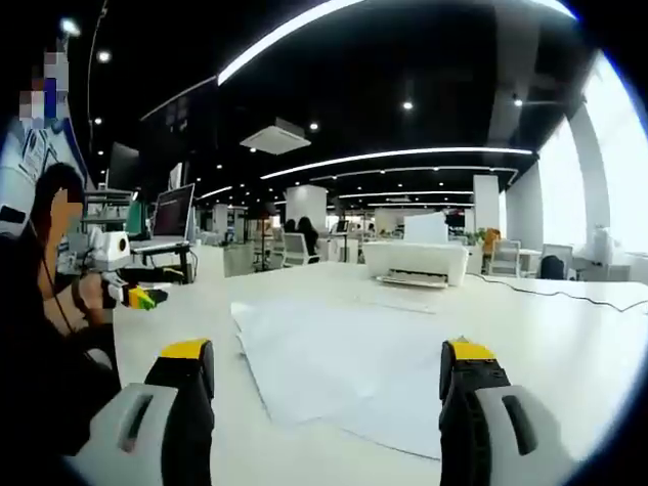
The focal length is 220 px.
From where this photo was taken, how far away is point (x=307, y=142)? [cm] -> I'd estimate 344.5 cm.
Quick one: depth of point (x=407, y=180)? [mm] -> The depth is 5435 mm.
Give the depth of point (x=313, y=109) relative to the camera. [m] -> 2.975 m, roughly.
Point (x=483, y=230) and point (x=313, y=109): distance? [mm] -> Close to 3279 mm.
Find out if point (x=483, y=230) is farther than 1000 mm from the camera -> Yes.
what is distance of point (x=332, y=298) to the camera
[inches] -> Estimated at 23.8 in.
